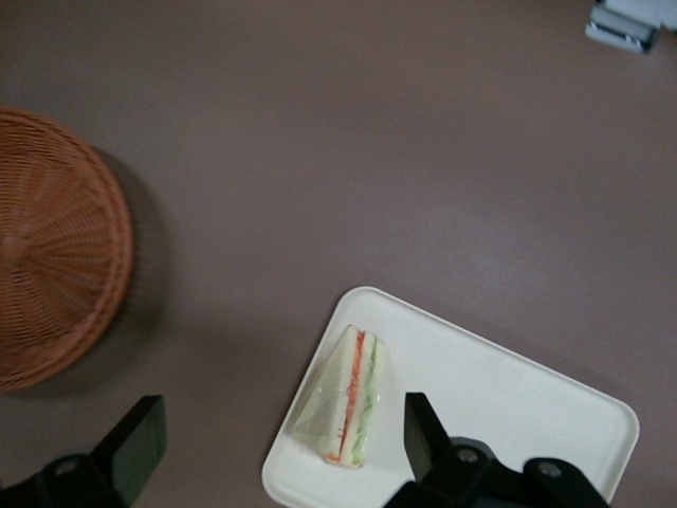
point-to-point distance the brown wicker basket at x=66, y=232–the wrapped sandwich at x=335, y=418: 37 cm
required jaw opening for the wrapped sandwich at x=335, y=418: 8 cm
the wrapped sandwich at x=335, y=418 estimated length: 15 cm
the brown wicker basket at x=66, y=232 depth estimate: 46 cm
